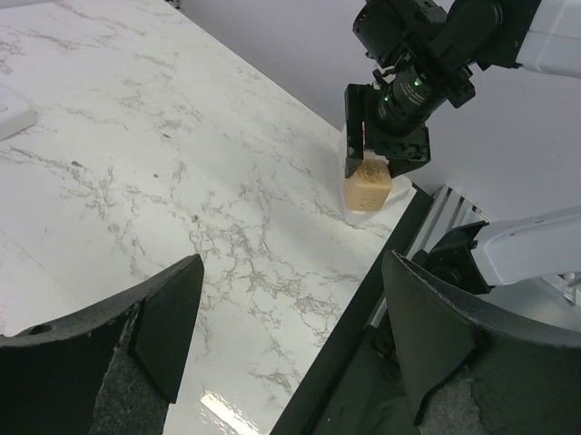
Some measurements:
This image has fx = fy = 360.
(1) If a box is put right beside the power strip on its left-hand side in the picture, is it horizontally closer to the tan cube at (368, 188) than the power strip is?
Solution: No
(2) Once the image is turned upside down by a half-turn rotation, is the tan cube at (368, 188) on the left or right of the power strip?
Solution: Left
